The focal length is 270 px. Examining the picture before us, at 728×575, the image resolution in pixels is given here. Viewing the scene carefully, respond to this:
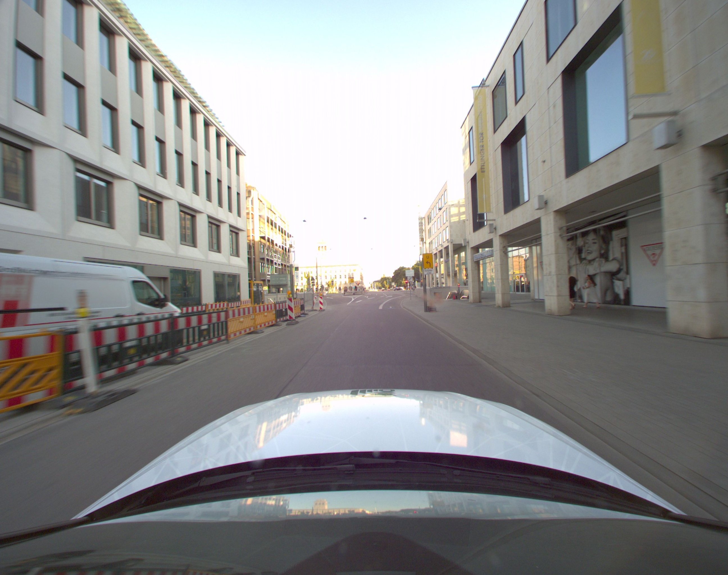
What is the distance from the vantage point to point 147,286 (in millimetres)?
7728

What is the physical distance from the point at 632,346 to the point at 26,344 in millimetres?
10388

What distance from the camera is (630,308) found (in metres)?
11.4

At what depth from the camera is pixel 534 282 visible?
722 inches

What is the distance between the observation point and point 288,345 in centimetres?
759

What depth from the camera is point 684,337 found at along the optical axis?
6248 millimetres

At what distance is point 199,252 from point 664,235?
66.1ft

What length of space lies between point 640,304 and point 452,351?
1020 centimetres

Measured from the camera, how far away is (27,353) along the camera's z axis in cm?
367

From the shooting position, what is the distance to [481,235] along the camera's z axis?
18754 millimetres

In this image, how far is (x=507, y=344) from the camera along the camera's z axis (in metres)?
6.63

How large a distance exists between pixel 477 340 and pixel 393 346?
90.5 inches

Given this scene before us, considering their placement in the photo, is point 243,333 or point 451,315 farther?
point 451,315

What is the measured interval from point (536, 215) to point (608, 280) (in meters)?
4.52

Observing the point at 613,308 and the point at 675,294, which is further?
the point at 613,308

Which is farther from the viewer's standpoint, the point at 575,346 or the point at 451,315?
the point at 451,315

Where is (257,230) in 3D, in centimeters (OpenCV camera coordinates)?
(-2065, -1006, 5052)

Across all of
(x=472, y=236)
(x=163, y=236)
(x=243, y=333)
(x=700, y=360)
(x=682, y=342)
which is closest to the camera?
(x=700, y=360)

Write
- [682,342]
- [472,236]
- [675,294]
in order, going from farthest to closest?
[472,236] → [675,294] → [682,342]

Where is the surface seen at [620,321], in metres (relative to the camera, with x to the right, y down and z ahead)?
(7.93, 1.13, 8.61)

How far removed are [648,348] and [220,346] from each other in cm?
1024

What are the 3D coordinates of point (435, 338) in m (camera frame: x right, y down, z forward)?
(1.94, 1.52, 7.98)

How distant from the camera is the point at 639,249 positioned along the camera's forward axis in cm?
1100
